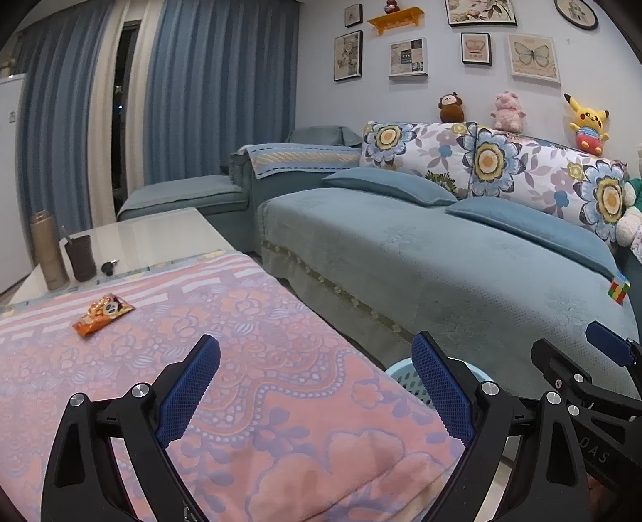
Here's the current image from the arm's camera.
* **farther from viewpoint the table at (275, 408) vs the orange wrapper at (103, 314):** the orange wrapper
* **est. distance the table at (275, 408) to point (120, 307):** 31 cm
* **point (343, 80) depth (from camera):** 171 cm
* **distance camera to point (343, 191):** 111 cm
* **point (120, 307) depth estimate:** 31 cm
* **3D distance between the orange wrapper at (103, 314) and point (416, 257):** 64 cm
